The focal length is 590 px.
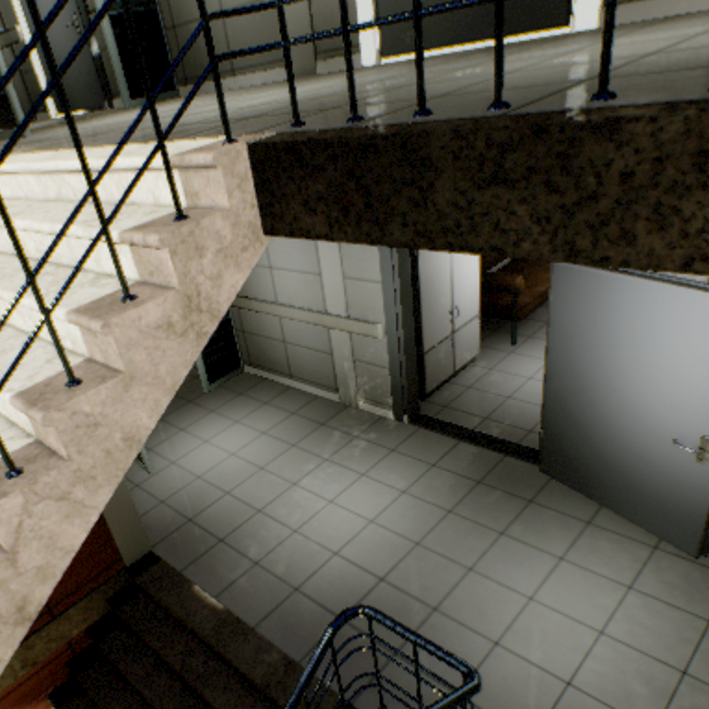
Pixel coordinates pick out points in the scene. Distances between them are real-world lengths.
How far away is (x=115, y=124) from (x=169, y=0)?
9.35ft

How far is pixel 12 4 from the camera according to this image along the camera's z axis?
8.38m

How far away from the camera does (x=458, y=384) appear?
24.3 ft

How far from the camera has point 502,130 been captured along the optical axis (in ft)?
4.83

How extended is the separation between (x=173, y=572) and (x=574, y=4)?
5117 mm

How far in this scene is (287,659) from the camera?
13.4 feet

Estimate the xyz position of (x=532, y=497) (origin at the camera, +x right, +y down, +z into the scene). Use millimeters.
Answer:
(1572, 1317, 5460)

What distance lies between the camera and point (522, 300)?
316 inches

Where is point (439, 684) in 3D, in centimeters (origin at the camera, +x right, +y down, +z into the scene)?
(57, 223, 385)

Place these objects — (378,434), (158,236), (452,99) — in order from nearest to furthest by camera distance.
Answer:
(158,236), (452,99), (378,434)

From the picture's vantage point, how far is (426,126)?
167 centimetres

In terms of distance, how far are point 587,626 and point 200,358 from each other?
17.9 ft

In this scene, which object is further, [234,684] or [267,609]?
[267,609]

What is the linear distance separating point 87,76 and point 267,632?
7.38 meters

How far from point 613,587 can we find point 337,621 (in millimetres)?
2370

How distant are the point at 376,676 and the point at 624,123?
3353 mm

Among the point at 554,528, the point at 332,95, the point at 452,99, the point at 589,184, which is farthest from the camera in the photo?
the point at 554,528

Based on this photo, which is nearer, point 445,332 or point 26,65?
point 445,332

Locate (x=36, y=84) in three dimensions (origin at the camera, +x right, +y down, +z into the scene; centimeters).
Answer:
(-478, -399, 886)

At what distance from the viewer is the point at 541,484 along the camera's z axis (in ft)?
18.4

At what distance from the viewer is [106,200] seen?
2500 millimetres

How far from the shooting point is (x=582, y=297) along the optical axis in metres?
4.75

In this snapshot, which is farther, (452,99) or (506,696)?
(506,696)
